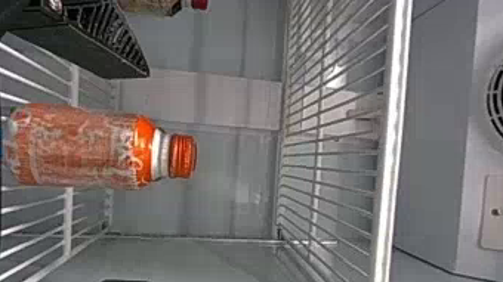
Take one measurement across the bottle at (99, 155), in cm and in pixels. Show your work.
True size ≈ 5.6 cm
Opposite edges: (98, 184), (101, 112)
Size in the image = √((101 - 98)² + (184 - 112)²) = 72 px
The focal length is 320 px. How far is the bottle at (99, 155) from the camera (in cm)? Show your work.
Depth = focal length × true size / size in the image = 320 × 5.6 / 72 = 24.9 cm
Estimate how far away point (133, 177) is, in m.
0.252
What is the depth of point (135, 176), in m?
0.252
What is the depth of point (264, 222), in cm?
59.3
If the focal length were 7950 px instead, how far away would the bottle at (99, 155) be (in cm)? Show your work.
Depth = focal length × true size / size in the image = 7950 × 5.6 / 72 = 618.3 cm
